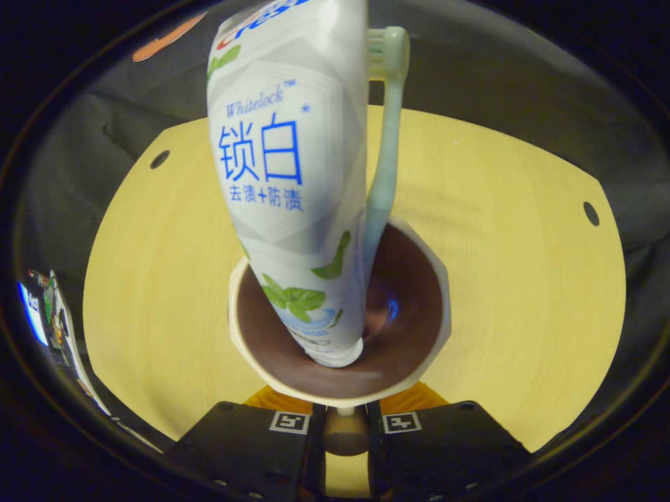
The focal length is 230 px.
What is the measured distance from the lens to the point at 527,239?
0.21 m

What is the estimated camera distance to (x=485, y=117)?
25.4 centimetres

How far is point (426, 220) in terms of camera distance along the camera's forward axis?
0.23 metres

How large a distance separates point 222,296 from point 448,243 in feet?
0.84

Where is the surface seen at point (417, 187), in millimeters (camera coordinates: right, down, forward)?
(96, -86, 242)

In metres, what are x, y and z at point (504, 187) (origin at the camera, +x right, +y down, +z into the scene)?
(0.235, -0.105, 0.233)

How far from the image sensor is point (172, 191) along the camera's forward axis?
28.0cm

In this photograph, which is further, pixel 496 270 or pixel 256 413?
pixel 496 270

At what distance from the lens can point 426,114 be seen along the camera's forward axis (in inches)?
11.33

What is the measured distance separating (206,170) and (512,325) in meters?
0.48

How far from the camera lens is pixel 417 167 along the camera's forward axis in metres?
0.25

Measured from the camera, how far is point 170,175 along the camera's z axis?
0.29 metres

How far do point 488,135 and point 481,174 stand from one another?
0.13m

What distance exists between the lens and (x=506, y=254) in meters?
0.21

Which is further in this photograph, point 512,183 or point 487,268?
point 512,183

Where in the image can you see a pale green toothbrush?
[386,139]

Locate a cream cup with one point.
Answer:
[419,317]

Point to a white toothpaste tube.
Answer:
(278, 174)

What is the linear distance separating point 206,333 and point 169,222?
19.1cm

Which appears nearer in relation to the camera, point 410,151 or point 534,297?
point 534,297
